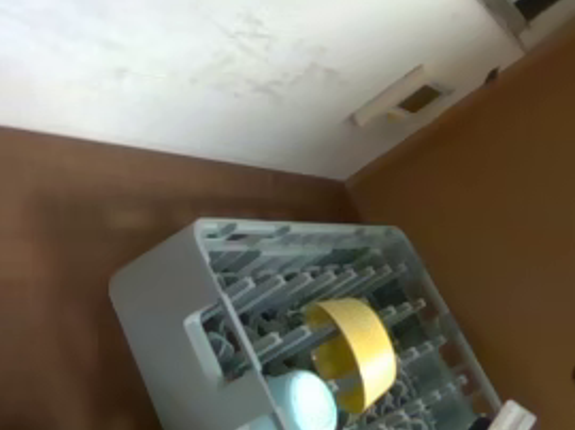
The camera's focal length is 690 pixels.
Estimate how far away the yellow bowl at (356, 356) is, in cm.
65.3
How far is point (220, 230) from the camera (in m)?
0.612
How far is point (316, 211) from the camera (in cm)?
105.0
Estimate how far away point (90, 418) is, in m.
0.507
